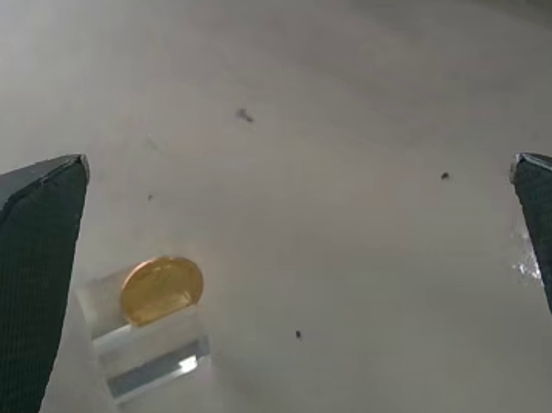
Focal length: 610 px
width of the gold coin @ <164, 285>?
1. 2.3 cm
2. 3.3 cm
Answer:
1
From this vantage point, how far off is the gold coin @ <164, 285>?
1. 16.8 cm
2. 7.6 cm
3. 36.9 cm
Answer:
1
